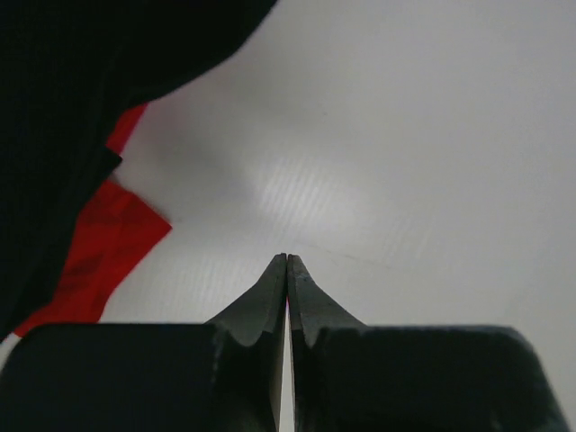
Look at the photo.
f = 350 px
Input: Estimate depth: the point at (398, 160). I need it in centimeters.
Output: Estimated at 21.2 cm.
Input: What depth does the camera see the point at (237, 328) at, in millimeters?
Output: Looks like 74 mm.
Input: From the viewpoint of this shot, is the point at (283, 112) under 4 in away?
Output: no
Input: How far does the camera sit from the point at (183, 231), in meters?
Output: The point at (183, 231) sits about 0.195 m away.
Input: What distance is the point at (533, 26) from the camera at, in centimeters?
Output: The depth is 20.4 cm.
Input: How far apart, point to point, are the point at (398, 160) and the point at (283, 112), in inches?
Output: Roughly 3.0 in.
